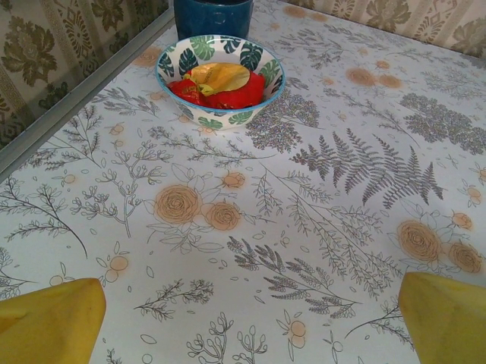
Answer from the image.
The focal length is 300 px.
to reach the mug located at [213, 15] do the jaws go right? Answer yes or no.
No
Quick one: is the bowl located at [219, 79] leftward of the tool tip? Answer yes or no.
Yes
In the wrist-mounted camera's picture, how far above or below the tool's aim does the mug located at [213, 15] appear? I need it in inches. Round it. Number only. Count up as positive.
4
How much farther forward along the tool axis is the mug located at [213, 15] than the fingertips? I need it in inches. Round it. Number only.
11
Project the fingertip-to-bowl located at [219, 79] vector onto the approach axis: how long is it? I need it in inches. Round it. Number only.
9
